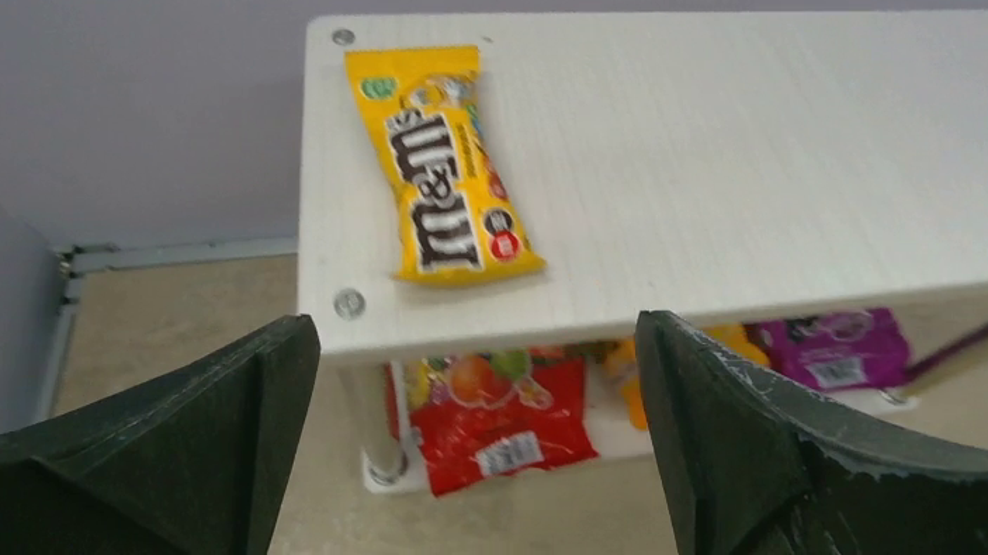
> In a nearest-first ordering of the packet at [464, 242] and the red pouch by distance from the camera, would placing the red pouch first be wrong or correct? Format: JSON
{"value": "wrong"}
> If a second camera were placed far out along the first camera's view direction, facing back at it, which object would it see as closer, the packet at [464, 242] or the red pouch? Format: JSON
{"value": "the red pouch"}
